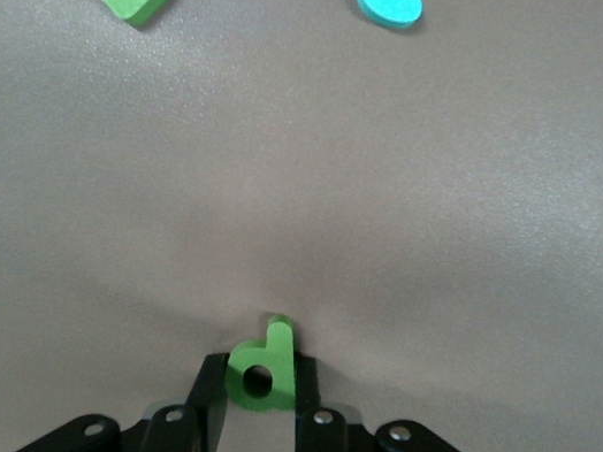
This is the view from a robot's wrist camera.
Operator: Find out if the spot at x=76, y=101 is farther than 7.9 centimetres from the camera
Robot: yes
